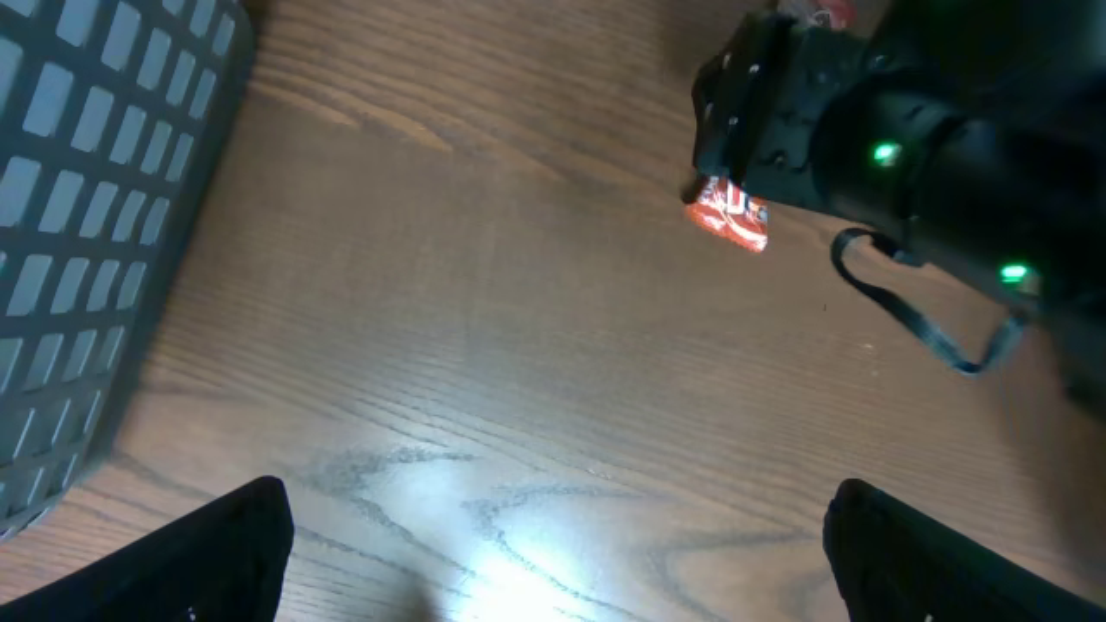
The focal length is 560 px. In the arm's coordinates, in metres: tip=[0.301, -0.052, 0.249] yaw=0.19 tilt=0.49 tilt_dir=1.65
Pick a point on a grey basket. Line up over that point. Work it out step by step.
Grey basket: at (121, 69)
Going straight down, the gripper lands at: (531, 375)
Offset right in the picture ≈ -0.177 m
Offset up in the picture ≈ 0.138 m
Picture right, in the arm's axes = (cos(yaw), sin(yaw)) = (cos(0.19), sin(0.19)) = (0.982, 0.189)
Picture up, in the arm's axes = (-sin(yaw), cos(yaw)) = (-0.189, 0.982)
Move = offset right · picture right + offset up · picture up = -0.177 · (0.982, 0.189) + 0.138 · (-0.189, 0.982) = (-0.200, 0.102) m
Goal = tip + move = (0.301, -0.052) + (-0.200, 0.102) = (0.101, 0.050) m
Length of the move = √((-0.200)² + 0.102²) = 0.225 m
Lined up already (within 0.02 m)? 0.225 ≥ 0.02, so no
